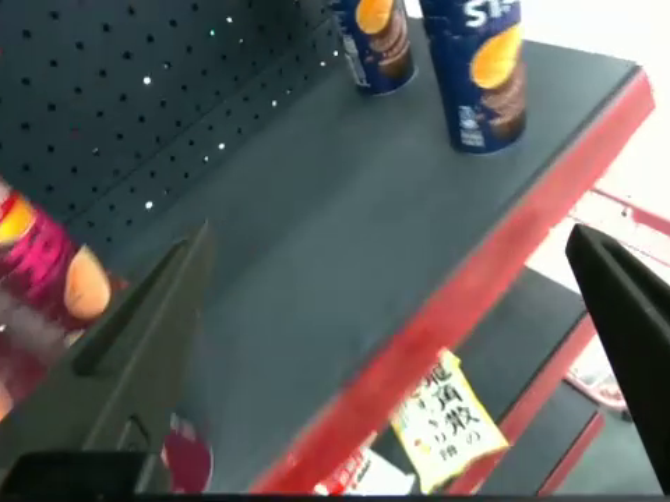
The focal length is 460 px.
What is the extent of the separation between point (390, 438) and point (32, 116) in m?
0.596

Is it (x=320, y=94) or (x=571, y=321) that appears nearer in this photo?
(x=320, y=94)

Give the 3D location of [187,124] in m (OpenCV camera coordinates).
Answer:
(-0.149, -0.128, 0.477)

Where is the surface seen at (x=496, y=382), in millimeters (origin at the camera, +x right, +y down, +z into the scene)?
(251, 205, 695)

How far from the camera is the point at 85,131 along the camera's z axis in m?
0.424

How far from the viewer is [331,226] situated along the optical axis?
0.426m

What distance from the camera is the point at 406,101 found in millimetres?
500

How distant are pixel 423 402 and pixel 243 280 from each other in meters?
0.396

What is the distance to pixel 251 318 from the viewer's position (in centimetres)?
39.1

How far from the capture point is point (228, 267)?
17.47 inches

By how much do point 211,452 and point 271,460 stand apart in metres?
0.050

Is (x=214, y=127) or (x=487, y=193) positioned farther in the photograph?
(x=214, y=127)

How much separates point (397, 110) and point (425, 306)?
0.245 meters

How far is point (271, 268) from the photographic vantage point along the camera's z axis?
16.55 inches

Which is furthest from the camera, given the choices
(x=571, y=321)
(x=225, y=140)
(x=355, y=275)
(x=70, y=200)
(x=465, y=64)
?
(x=571, y=321)

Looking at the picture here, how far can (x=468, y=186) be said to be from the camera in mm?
393

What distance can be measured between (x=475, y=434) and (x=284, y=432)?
1.382ft

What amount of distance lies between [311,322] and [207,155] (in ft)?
0.788

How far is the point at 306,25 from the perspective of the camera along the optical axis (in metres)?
0.514

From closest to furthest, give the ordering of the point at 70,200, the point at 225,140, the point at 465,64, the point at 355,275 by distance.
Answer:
the point at 465,64 < the point at 355,275 < the point at 70,200 < the point at 225,140

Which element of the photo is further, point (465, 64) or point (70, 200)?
point (70, 200)

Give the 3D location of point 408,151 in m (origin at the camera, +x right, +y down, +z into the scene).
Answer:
(0.073, -0.098, 0.451)

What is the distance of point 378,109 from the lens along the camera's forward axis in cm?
50.9
